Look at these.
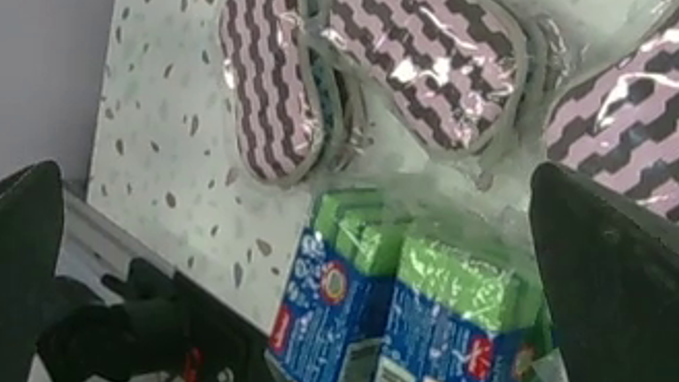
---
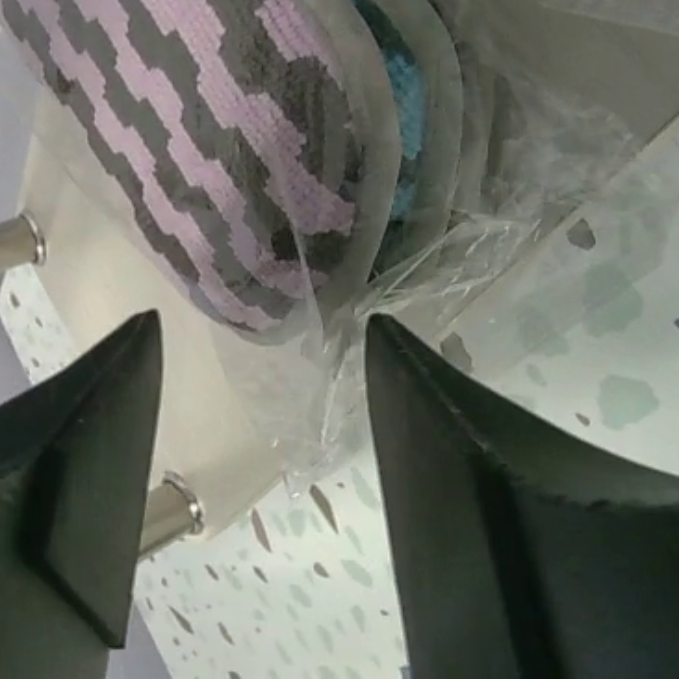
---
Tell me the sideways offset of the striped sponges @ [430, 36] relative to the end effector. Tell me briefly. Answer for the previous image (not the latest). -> 72 mm right or so.
